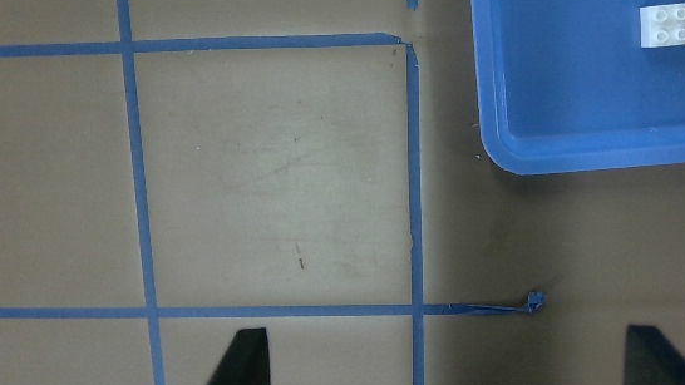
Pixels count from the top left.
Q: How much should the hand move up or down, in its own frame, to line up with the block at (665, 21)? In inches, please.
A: up by 4.1
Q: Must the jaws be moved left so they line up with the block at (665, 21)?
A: No
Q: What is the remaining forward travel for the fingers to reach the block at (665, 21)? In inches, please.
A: 12.0
